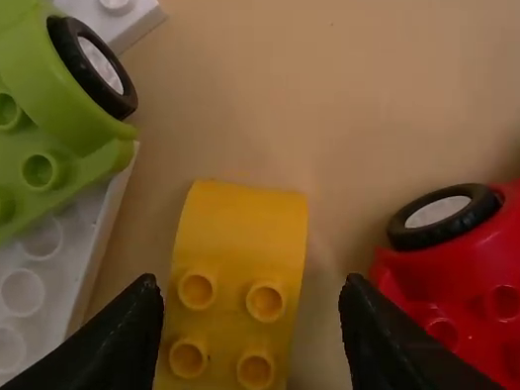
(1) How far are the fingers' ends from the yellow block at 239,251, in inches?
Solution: That's about 0.5 in.
